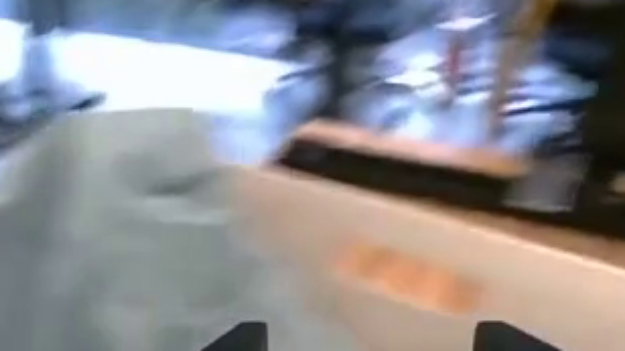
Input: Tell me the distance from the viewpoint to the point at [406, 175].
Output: about 0.816m
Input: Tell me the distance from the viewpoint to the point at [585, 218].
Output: about 0.755m
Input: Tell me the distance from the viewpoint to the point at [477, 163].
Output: about 0.818m
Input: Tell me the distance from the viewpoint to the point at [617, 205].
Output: about 0.744m
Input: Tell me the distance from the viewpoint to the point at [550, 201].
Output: about 0.764m
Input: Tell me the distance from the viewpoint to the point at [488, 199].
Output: about 0.796m
